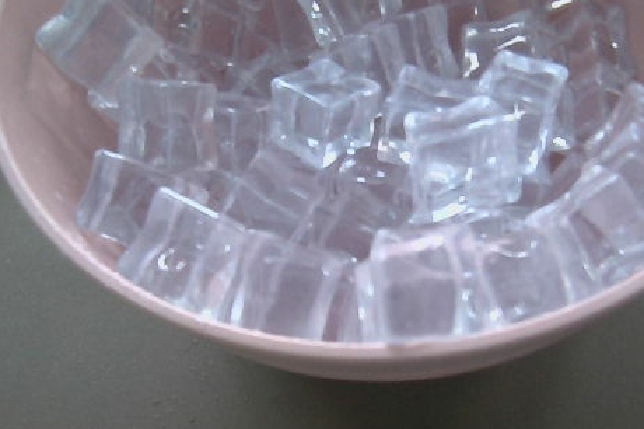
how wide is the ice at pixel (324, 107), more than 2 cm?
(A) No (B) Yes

B

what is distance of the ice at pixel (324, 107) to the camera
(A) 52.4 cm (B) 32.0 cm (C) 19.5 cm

C

